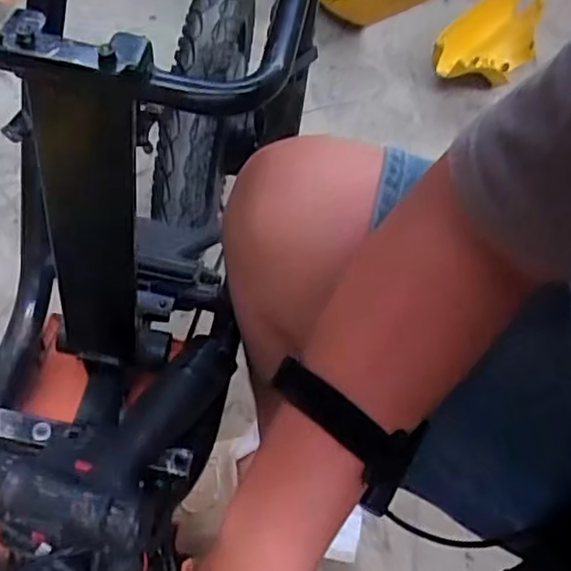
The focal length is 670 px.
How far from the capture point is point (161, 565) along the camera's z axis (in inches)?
21.18

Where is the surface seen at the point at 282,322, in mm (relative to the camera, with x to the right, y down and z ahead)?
(-2, 25, 468)

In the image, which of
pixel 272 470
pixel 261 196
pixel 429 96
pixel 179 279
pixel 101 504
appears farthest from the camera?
pixel 429 96

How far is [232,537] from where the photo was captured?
0.391 meters

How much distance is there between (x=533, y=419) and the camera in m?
0.445

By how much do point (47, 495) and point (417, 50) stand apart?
121.6 cm

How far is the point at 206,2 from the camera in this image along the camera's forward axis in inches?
29.53

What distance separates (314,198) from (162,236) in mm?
305

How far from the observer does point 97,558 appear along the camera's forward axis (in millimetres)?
533

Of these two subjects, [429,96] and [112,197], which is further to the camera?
[429,96]

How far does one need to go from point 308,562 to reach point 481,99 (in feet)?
3.703

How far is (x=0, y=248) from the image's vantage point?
3.267 ft

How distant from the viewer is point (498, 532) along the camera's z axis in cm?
50.8

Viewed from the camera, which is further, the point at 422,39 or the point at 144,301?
the point at 422,39

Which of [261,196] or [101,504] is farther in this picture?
[101,504]

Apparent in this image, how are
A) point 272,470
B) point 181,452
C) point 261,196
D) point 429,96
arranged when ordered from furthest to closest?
point 429,96 → point 181,452 → point 261,196 → point 272,470

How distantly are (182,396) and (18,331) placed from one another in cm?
18.8

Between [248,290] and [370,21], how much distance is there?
104.0cm

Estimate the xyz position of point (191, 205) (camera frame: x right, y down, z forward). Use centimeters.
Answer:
(-10.8, -9.2, 76.5)

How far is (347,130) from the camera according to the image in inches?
48.23

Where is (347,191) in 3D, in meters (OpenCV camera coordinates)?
(0.043, -0.065, 0.463)

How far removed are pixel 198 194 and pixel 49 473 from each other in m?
0.357

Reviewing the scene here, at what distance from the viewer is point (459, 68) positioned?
125.1 centimetres
